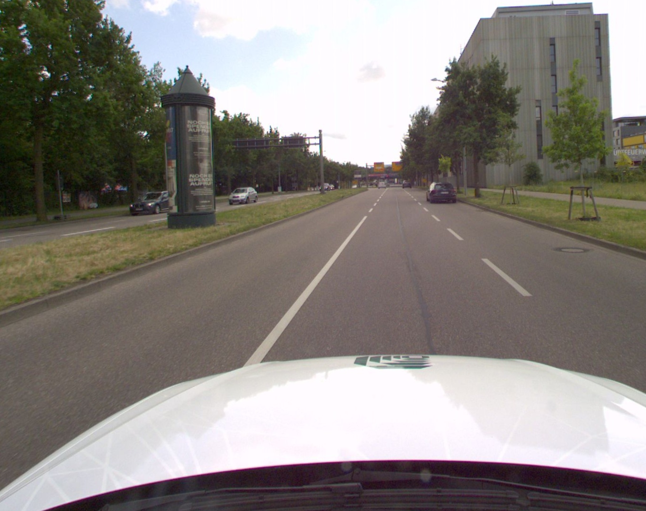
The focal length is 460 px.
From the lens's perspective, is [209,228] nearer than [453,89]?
Yes

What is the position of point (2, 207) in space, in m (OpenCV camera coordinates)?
(-20.40, -3.31, 32.75)

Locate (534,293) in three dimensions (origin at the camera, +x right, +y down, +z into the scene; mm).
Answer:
(2817, 506, 5901)

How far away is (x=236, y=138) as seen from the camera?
182 feet

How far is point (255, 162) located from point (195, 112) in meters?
50.7

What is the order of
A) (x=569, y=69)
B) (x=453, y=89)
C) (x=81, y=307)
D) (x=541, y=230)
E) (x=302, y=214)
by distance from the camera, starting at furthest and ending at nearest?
(x=453, y=89), (x=302, y=214), (x=569, y=69), (x=541, y=230), (x=81, y=307)

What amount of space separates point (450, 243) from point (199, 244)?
227 inches

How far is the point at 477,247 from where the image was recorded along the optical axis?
10.2 m

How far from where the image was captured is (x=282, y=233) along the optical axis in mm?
14338

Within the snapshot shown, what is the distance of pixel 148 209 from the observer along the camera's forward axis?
32958 millimetres

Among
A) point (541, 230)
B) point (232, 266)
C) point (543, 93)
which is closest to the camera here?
point (232, 266)

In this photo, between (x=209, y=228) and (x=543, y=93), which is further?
(x=543, y=93)

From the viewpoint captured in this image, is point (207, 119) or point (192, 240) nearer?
point (192, 240)

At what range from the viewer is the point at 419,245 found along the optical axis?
10611 mm

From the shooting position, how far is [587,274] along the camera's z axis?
270 inches

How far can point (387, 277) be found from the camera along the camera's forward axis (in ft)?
24.1

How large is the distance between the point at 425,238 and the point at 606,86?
2405 inches

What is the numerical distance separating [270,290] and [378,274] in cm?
182

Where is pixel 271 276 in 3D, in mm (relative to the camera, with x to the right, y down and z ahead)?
(-777, 296, 7820)

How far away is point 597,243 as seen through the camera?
10.1 meters

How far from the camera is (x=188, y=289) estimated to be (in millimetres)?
7075

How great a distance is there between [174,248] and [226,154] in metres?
40.3

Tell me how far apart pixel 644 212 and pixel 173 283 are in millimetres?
15861
